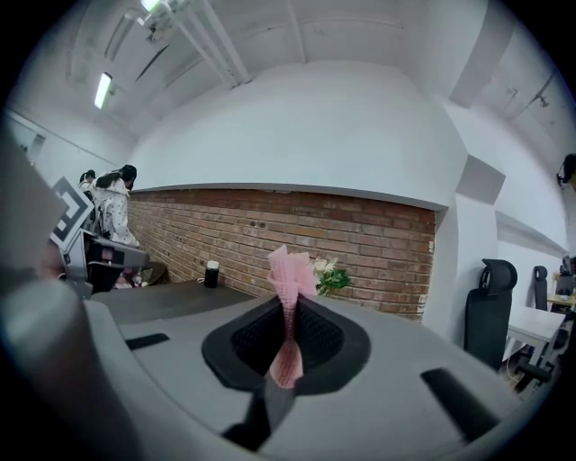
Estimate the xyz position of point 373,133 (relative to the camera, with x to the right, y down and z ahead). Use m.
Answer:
(0.491, -0.543, 0.624)

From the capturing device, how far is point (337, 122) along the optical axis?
0.69m

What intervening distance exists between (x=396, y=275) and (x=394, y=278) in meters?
0.02

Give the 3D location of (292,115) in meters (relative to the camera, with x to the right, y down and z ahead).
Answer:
(0.014, -0.767, 0.783)

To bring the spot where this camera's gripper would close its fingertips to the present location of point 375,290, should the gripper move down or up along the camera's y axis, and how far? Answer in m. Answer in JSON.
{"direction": "down", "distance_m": 0.294}

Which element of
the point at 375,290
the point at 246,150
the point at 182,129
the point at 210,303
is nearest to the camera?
the point at 210,303

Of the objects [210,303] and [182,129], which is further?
[182,129]

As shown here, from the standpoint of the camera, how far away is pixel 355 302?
0.63 meters

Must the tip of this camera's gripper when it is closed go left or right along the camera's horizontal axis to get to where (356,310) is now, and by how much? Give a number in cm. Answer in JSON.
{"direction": "right", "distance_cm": 4.9}

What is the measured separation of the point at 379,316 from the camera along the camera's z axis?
61 millimetres

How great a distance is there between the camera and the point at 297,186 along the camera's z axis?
719mm

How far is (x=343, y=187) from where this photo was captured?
627 mm

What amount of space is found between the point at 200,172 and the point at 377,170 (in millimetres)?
1197

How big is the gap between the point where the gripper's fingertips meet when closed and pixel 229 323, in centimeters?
5.5

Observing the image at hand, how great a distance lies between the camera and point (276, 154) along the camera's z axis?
0.75 m

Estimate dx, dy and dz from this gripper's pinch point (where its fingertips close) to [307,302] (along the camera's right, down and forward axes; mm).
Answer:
(19, 1, -18)

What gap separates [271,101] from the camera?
0.87 m

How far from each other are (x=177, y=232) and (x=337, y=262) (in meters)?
1.35

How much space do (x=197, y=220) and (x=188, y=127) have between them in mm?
1223

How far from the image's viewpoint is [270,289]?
0.76 m

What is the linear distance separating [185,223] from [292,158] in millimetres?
1059

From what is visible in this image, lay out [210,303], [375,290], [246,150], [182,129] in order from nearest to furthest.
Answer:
[210,303], [375,290], [246,150], [182,129]

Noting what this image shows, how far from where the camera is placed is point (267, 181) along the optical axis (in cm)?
73.0

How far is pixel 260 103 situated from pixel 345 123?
760 millimetres

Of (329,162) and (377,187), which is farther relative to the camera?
(329,162)

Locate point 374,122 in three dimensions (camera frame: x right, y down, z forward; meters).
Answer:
(0.527, -0.650, 0.633)

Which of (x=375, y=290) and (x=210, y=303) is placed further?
(x=375, y=290)
